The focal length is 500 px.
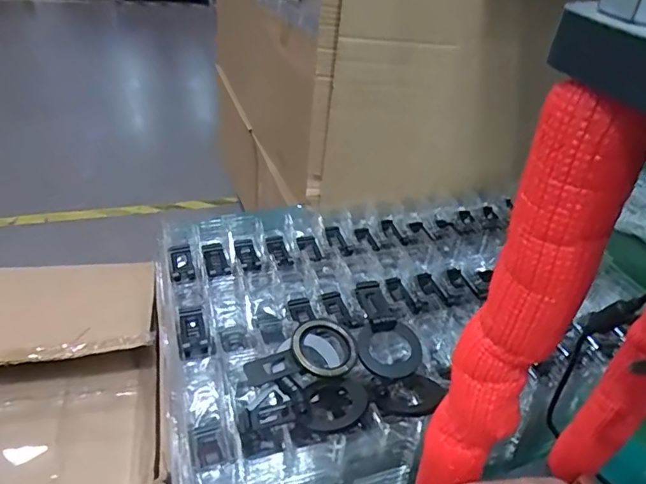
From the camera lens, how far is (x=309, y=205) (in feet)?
2.079

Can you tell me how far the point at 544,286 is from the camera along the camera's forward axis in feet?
0.580

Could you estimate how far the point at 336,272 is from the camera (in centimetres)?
54.2

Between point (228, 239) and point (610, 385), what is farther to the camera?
point (228, 239)

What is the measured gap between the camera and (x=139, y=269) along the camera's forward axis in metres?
0.838

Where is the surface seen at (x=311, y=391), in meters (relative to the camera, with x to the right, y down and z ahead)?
(-0.010, 0.123, 0.405)

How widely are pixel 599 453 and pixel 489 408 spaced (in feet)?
0.608

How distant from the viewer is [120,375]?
2.427 ft

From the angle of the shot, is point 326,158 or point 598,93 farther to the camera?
point 326,158

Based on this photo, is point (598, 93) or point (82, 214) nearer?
point (598, 93)

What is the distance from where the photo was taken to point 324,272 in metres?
0.538

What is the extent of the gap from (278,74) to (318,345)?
2.483 feet

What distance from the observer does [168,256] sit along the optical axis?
540 mm

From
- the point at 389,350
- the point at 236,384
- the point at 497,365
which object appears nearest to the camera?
the point at 497,365

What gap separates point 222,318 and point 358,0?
355 mm

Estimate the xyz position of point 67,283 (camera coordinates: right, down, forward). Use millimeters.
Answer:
(-421, 69, 816)

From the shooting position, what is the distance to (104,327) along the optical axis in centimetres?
86.3

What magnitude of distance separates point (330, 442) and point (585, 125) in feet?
0.995

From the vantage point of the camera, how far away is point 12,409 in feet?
2.212

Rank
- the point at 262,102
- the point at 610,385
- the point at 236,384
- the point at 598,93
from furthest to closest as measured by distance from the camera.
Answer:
the point at 262,102 > the point at 236,384 > the point at 610,385 > the point at 598,93

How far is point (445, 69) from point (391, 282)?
0.256 metres

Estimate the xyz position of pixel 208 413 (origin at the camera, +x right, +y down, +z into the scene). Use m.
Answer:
(-0.096, 0.145, 0.417)

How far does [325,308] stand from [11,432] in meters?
0.478
